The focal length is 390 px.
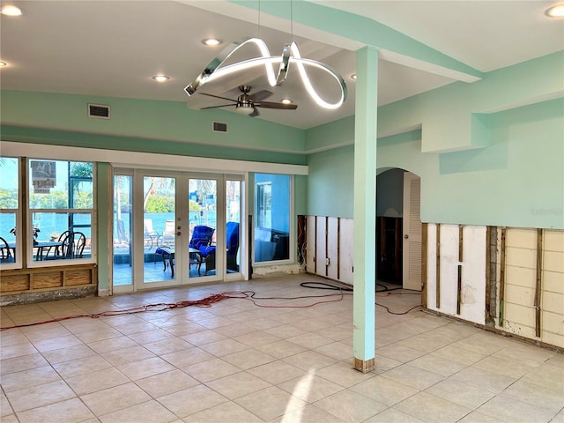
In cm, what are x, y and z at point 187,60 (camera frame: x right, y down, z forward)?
(-110, -176, 450)

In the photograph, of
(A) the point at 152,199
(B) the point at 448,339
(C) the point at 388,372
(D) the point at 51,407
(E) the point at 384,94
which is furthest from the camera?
(A) the point at 152,199

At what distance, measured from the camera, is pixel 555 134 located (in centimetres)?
415

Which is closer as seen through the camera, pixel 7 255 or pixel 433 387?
pixel 433 387

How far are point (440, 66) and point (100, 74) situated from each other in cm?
407

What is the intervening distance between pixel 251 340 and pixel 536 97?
405 centimetres

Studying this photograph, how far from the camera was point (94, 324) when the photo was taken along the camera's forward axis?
4871 millimetres

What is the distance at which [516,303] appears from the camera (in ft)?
14.6

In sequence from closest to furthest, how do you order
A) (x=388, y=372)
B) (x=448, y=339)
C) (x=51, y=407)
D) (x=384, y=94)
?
(x=51, y=407)
(x=388, y=372)
(x=448, y=339)
(x=384, y=94)

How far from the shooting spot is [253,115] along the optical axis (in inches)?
205

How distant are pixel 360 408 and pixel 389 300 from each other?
3.51 m

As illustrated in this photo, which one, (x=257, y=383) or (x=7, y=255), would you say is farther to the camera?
(x=7, y=255)

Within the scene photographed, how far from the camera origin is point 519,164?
14.6ft

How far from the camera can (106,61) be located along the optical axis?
445 cm

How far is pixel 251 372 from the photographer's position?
11.7ft

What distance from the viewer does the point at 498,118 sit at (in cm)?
468

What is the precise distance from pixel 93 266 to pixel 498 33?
630cm

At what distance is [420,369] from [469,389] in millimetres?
464

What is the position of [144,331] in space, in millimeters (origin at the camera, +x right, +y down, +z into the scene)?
(-1659, 1447, 4641)

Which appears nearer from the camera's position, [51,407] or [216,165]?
[51,407]

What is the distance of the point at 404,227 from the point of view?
23.8 ft

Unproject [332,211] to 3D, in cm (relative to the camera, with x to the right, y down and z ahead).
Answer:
(102, 1, 779)

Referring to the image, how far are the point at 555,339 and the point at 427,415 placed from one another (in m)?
2.24
